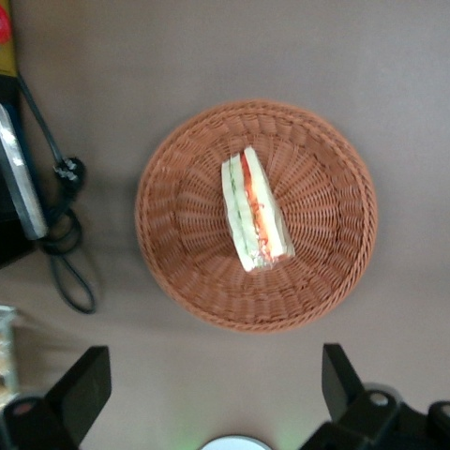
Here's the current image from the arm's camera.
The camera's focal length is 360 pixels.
Which side should I shove the basket @ (336,281) from, right or left, so it slides out of the frame across the more distant side edge?
Right.
Was the camera aimed too far right to have the basket @ (336,281) centred?
No.
